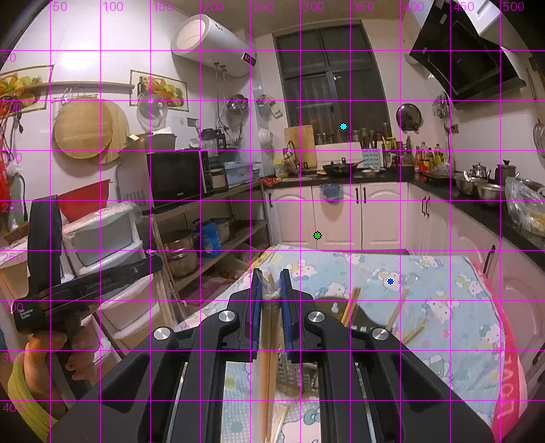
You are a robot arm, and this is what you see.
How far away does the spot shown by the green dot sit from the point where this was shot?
71.3 inches
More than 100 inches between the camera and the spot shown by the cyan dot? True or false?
False
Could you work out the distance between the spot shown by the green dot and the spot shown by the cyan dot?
48.8 inches
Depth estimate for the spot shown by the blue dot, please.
19.8 inches
